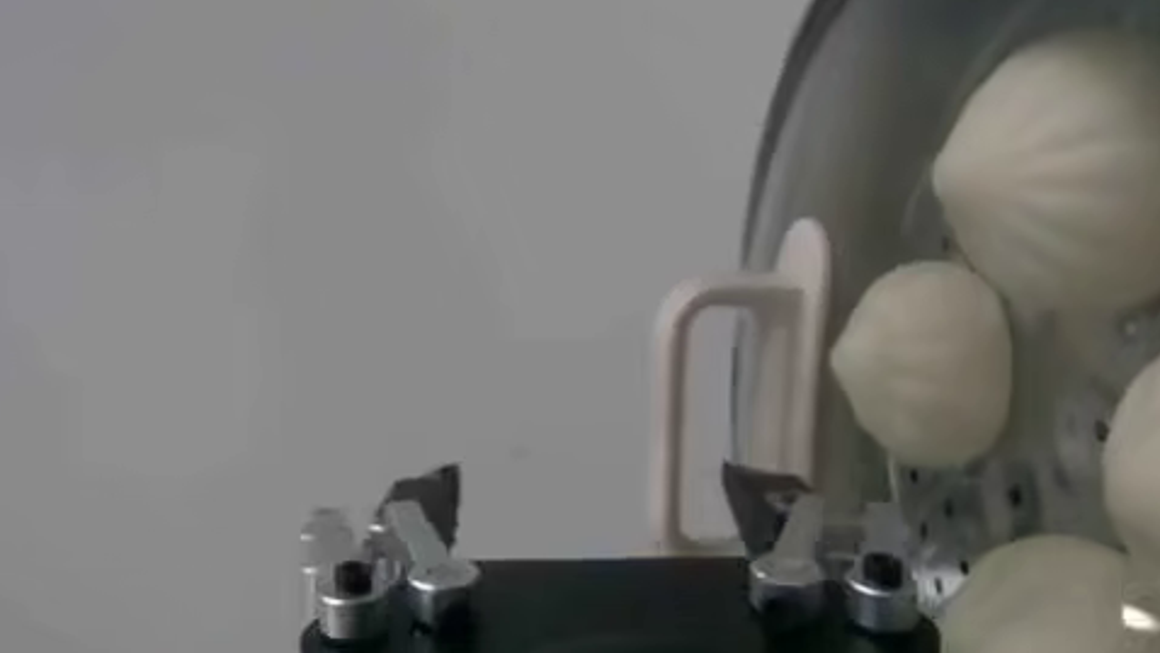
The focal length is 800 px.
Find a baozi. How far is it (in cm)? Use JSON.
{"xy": [1081, 159], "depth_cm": 20.0}
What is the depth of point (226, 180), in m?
0.511
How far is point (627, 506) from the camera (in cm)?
53.9
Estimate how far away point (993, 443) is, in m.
0.287
